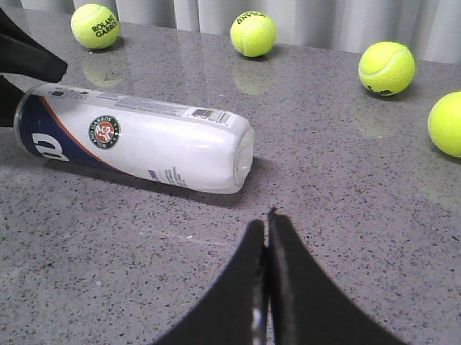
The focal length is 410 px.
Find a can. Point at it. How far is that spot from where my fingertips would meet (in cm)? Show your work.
Where the fingertips would meet: at (272, 248), depth ≈ 11.7 cm
Can: at (197, 148), depth ≈ 33.1 cm
Ahead = object depth - fingertip depth = 33.1 - 11.7 = 21.4 cm
Right of the fingertips ≈ -5.6 cm
Down from the fingertips ≈ -2.3 cm
Straight-line distance = sqrt(ahead^2 + right^2 + down^2) = sqrt(21.4^2 + (-5.6)^2 + (-2.3)^2) = 22.2 cm
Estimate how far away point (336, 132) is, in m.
0.456
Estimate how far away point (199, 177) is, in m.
0.337
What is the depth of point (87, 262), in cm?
30.7
